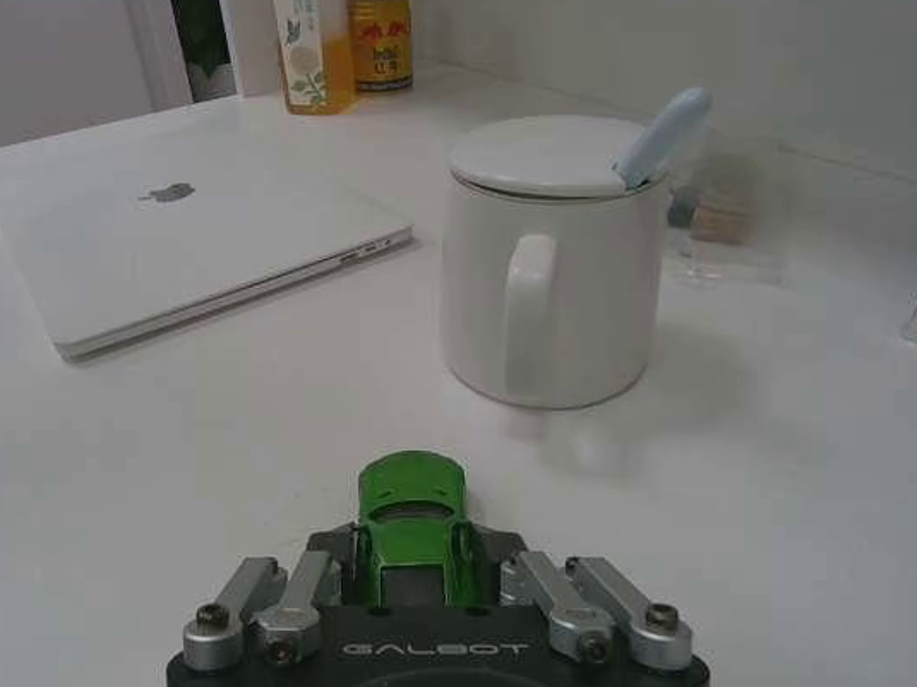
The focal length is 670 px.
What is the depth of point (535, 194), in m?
0.22
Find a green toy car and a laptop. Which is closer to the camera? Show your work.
Green toy car: pixel (413, 526), depth ≈ 20.3 cm
Laptop: pixel (191, 245), depth ≈ 38.9 cm
Comparison: 20.3 < 38.9
Closer: green toy car
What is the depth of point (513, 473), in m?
0.24
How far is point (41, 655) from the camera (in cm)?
19.8
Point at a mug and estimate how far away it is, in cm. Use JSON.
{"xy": [545, 262], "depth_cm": 21.4}
